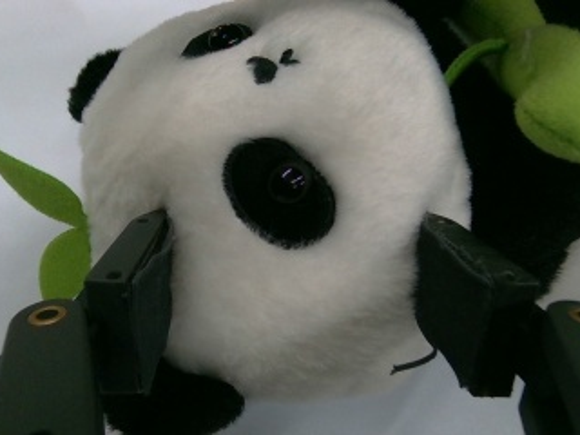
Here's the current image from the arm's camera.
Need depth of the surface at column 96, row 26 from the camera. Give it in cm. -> Approximately 25.6 cm.
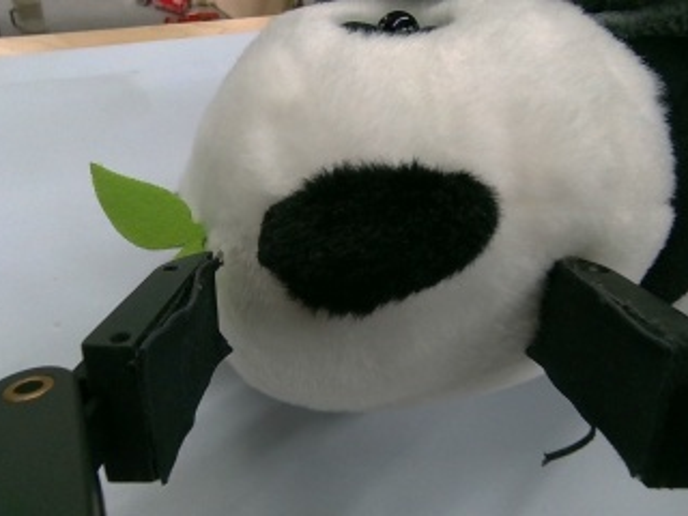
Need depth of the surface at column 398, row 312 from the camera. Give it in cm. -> Approximately 9.5 cm.
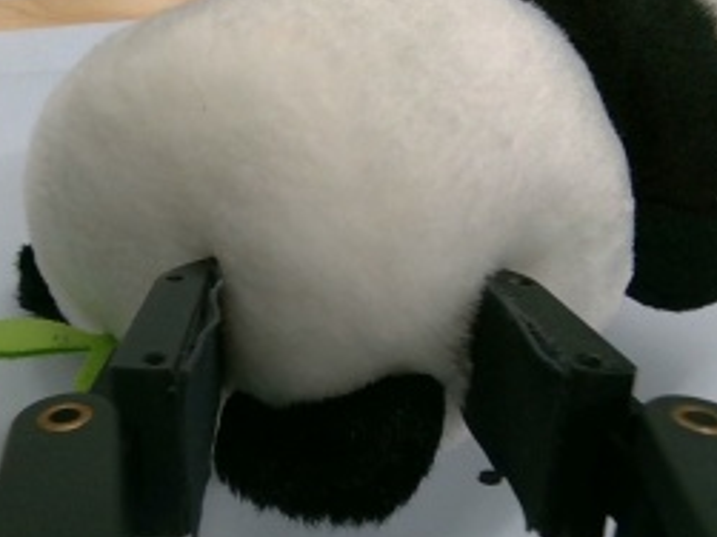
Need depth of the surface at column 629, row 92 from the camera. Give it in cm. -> Approximately 14.6 cm.
